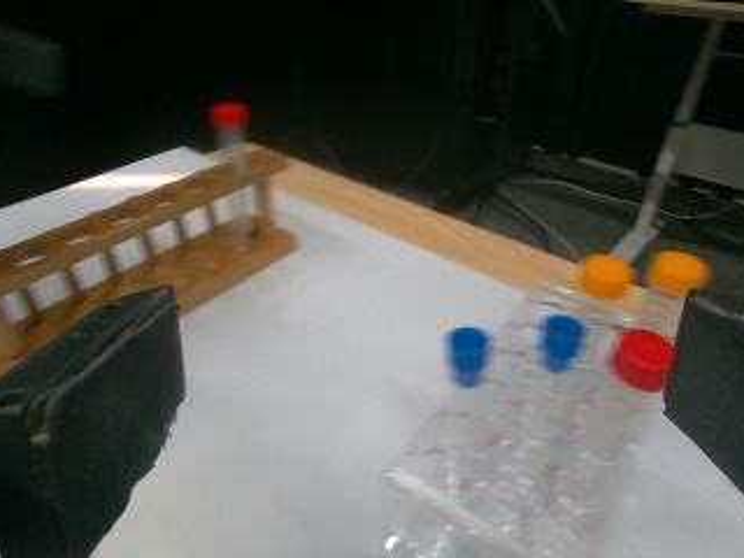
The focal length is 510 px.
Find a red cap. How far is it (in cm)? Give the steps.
Pixel: (645, 354)
Endpoints: (633, 387), (652, 332)
Size in the image = √((652 − 633)² + (387 − 332)²) = 58 px
True size ≈ 2.1 cm
Distance from the camera = focal length × true size / size in the image = 510 × 2.1 / 58 = 18.5 cm
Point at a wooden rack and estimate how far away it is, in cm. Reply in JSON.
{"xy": [212, 259], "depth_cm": 41.3}
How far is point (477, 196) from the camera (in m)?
1.791
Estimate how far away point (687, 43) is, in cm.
169.6
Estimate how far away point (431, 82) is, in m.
1.491
